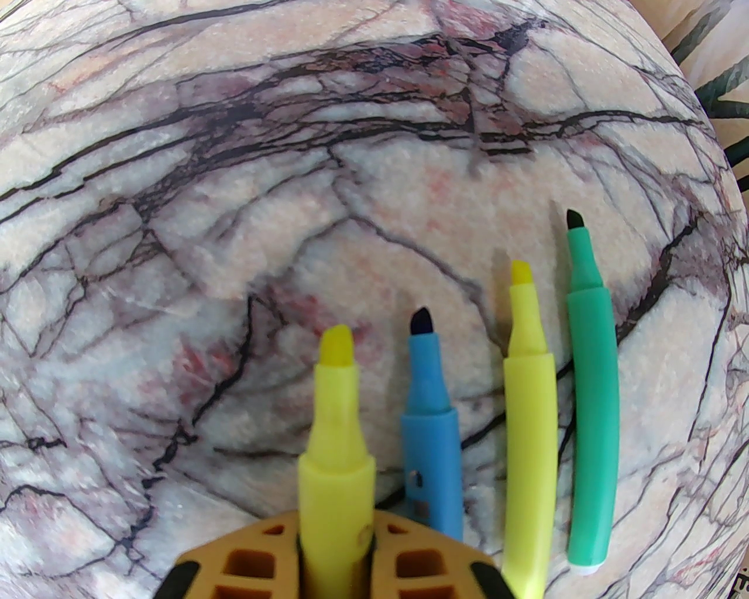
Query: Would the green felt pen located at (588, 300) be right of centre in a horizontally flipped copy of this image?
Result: no
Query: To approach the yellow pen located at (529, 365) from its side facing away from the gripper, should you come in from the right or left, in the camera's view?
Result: right
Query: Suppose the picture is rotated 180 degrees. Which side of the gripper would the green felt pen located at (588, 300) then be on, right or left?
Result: left
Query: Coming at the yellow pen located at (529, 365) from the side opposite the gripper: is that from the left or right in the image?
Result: right
